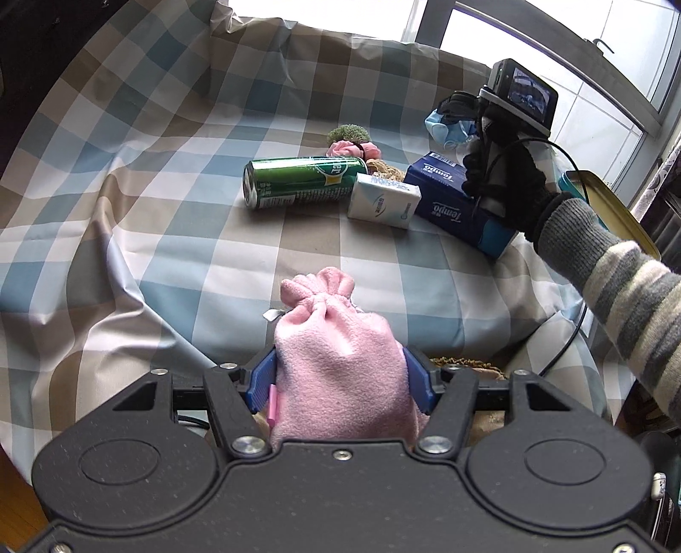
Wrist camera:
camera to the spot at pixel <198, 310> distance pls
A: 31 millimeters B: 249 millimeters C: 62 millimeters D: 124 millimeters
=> B: 249 millimeters
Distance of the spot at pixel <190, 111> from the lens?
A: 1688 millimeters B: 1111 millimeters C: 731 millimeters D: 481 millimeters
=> D: 481 millimeters
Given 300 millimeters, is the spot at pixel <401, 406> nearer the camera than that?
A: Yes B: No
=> A: Yes
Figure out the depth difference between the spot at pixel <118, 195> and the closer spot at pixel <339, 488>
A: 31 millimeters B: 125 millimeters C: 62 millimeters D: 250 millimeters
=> D: 250 millimeters
